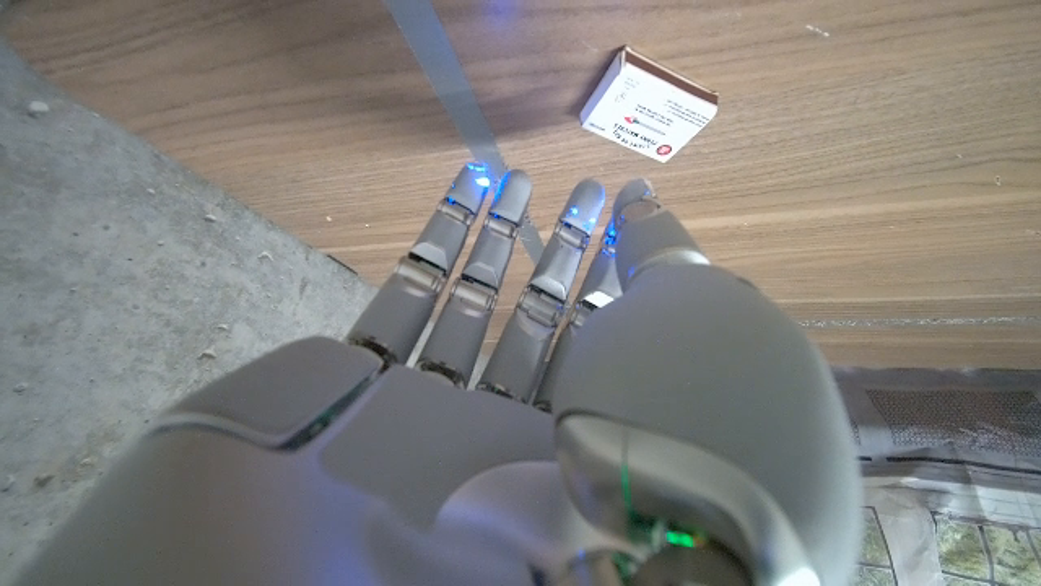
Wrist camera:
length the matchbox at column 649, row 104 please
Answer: About 2.2 in
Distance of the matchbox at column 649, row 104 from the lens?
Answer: About 6.8 in
